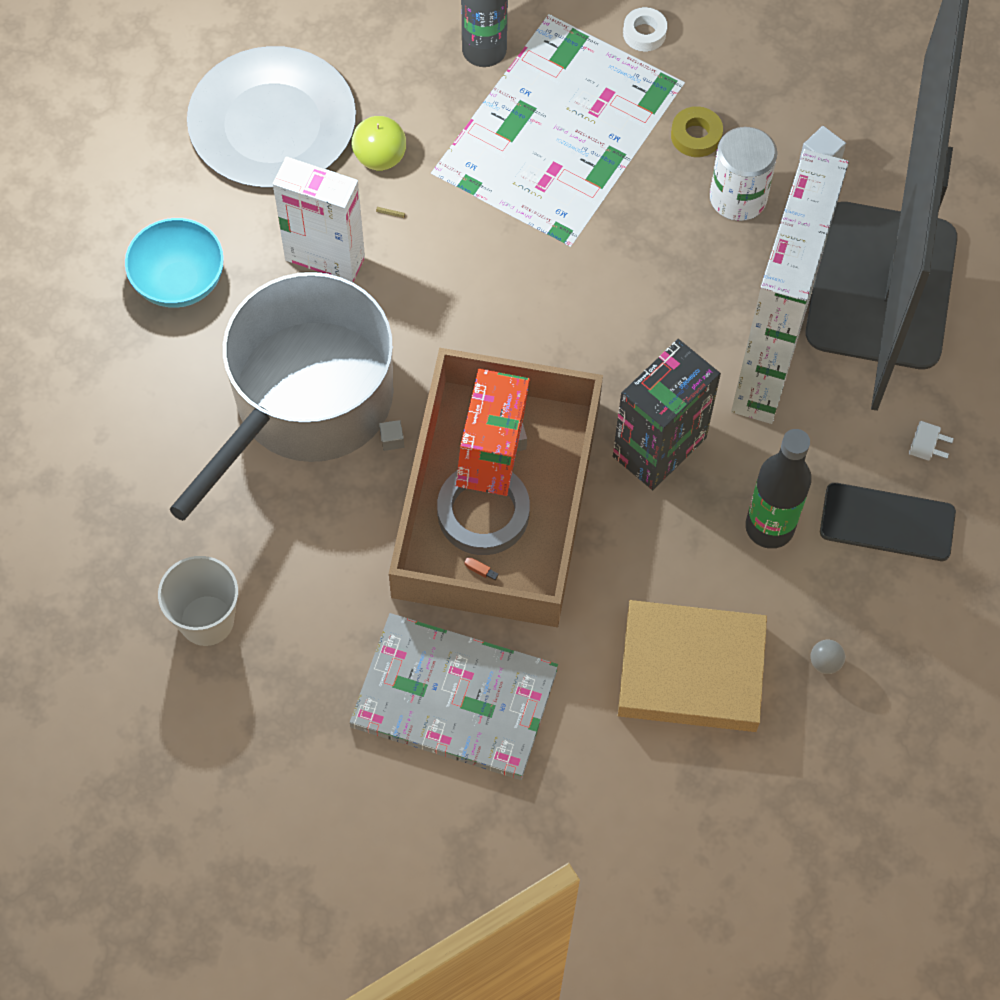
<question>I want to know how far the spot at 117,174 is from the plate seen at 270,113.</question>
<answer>0.21 m or so.</answer>
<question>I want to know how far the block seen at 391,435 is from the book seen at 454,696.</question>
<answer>0.34 m or so.</answer>
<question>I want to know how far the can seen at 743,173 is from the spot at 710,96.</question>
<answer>0.22 m or so.</answer>
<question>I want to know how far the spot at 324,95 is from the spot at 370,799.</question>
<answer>0.95 m or so.</answer>
